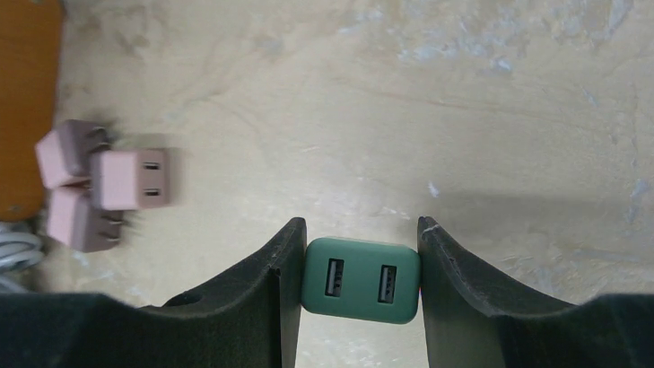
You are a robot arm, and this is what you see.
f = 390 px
The distance of the shelf at (15, 97) from the green plug at (361, 278) is about 34 cm.
The longest visible dimension of the green plug at (361, 278) is 4 cm.
